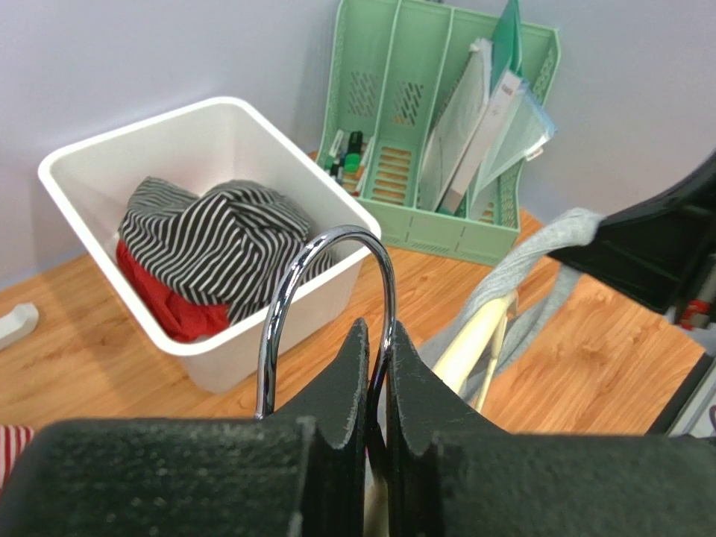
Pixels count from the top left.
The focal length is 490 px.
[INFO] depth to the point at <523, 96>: 28 inches
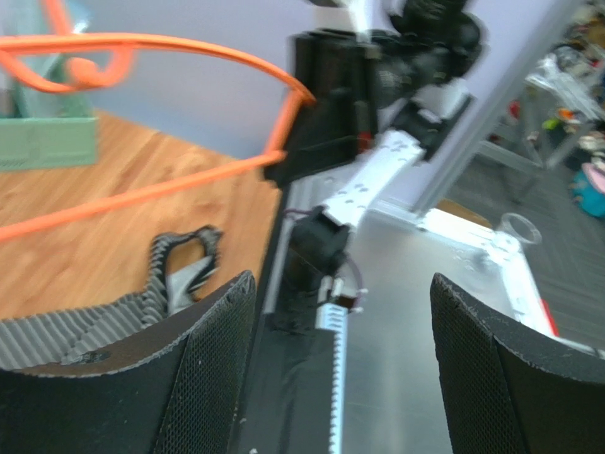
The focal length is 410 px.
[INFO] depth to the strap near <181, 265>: 25 inches
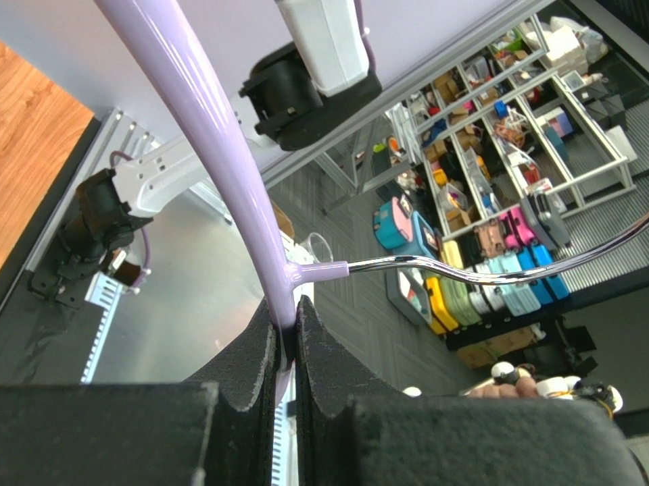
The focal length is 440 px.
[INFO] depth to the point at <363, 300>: 128 inches
